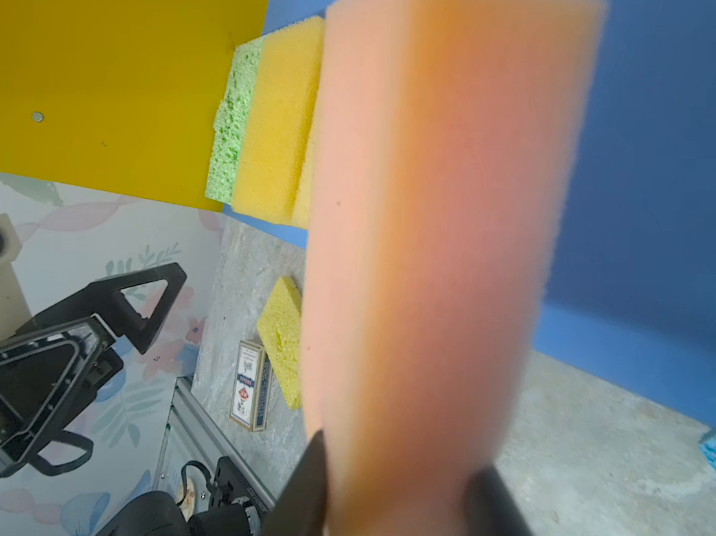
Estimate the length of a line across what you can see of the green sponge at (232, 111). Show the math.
Physical size ≈ 11.4 cm
Opposite edges: (214, 200), (247, 43)
Size in pixels = √((247 - 214)² + (200 - 43)²) = 160 px
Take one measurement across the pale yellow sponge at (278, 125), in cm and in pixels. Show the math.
Physical size ≈ 11.1 cm
Opposite edges: (259, 218), (300, 22)
Size in pixels = √((300 - 259)² + (218 - 22)²) = 200 px
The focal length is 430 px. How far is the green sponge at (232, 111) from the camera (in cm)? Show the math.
Depth = focal length × physical size / size in pixels = 430 × 11.4 / 160 = 30.6 cm
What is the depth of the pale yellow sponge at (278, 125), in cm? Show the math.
Depth = focal length × physical size / size in pixels = 430 × 11.1 / 200 = 23.9 cm
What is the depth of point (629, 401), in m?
0.251
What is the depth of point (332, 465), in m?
0.065
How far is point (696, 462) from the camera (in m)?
0.225
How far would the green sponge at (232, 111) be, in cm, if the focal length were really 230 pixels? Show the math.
Depth = focal length × physical size / size in pixels = 230 × 11.4 / 160 = 16.4 cm
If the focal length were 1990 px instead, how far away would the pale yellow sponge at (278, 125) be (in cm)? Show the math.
Depth = focal length × physical size / size in pixels = 1990 × 11.1 / 200 = 110.4 cm
